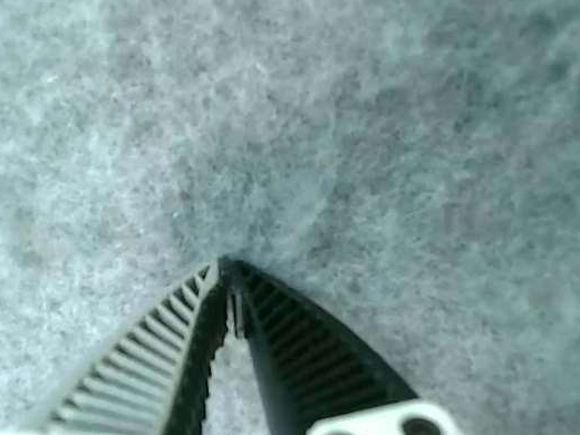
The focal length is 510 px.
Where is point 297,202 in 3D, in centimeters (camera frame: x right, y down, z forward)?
(0.2, -0.4, 13.4)

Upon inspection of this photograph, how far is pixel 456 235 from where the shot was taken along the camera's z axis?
13.4 cm

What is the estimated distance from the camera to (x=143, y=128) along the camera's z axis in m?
0.13

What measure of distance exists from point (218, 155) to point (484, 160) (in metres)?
0.07

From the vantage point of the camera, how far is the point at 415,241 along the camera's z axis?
135 millimetres

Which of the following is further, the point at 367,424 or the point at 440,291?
the point at 440,291

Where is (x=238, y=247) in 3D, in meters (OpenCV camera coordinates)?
(-0.014, 0.008, 0.138)

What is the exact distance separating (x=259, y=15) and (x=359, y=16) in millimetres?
24

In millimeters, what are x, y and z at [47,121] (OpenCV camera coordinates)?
(-63, -25, 129)

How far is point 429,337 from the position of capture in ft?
0.47

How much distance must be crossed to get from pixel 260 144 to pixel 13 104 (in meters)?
0.07

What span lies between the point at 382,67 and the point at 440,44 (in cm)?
1.4

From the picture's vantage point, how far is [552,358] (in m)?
0.14

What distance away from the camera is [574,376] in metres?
0.14

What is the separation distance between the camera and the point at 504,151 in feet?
0.42

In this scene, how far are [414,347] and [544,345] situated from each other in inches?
1.36

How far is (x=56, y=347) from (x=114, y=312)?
23mm

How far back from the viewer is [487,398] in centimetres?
14.8

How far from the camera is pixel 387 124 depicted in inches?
4.97

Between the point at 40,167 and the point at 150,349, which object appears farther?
the point at 40,167
